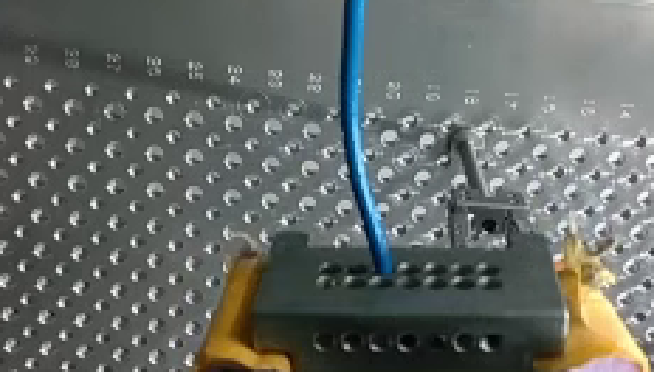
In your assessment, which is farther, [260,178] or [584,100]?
[260,178]

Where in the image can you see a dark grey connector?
(404,305)

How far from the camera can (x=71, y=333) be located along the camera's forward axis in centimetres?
49.3

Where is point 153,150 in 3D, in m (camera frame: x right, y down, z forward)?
(-0.090, -0.018, 0.454)

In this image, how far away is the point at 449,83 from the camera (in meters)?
0.427

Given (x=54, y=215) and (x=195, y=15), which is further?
(x=54, y=215)

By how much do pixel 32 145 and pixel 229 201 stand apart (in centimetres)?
10.3

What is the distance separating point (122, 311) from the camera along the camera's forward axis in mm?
485

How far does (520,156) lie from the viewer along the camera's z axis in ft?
1.432

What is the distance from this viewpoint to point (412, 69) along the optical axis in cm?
42.6

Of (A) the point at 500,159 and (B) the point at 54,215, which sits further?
(B) the point at 54,215

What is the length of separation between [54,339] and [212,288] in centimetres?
9.7

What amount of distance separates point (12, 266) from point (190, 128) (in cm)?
13.0

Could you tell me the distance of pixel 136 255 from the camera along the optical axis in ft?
1.549

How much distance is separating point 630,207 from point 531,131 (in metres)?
0.070

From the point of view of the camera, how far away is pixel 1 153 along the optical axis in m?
0.458

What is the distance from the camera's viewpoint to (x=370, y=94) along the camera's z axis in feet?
1.420

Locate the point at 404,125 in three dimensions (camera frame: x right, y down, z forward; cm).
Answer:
(4.0, -3.1, 43.6)
